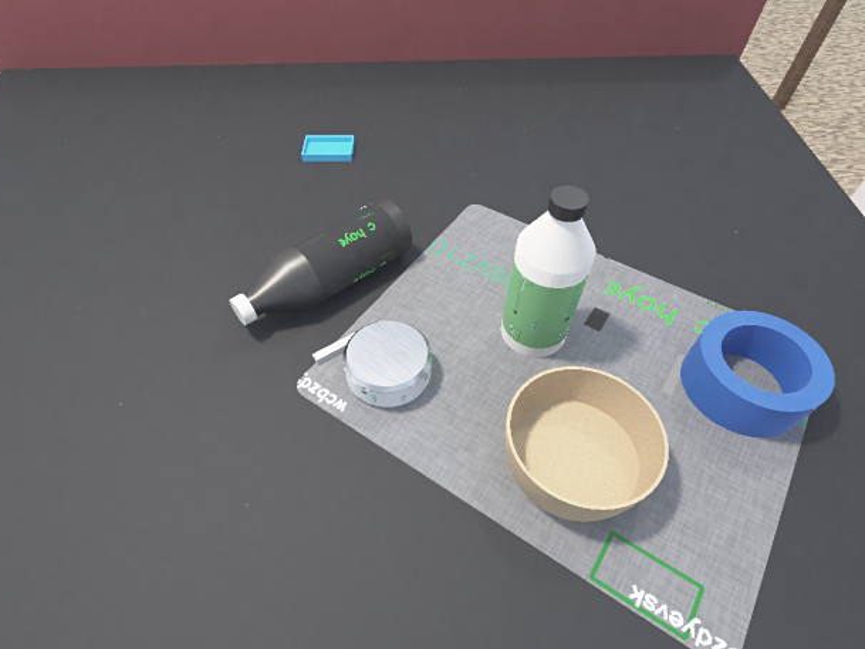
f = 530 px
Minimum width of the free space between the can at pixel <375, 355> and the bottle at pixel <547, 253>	8.3 cm
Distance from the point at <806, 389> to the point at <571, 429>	20.0 cm
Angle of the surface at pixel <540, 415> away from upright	89 degrees
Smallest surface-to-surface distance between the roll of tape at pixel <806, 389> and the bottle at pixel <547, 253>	11.5 cm
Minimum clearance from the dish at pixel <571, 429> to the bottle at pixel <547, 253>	4.6 cm
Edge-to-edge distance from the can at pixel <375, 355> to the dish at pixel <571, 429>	8.5 cm
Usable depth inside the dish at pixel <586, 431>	4.4 cm
